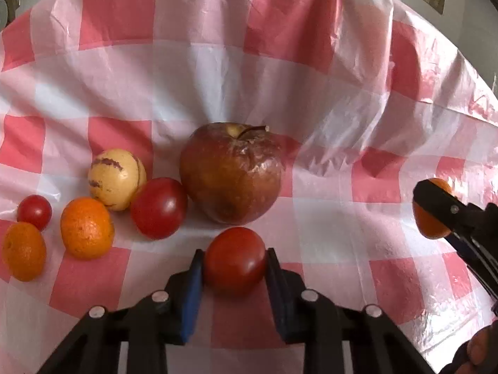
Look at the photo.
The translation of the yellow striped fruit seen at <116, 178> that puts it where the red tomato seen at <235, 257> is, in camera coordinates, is 7.4cm right, 4.3cm down and 1.3cm back.
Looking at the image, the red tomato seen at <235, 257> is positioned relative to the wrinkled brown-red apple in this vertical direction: down.
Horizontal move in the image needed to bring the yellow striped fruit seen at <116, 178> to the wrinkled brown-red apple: right.
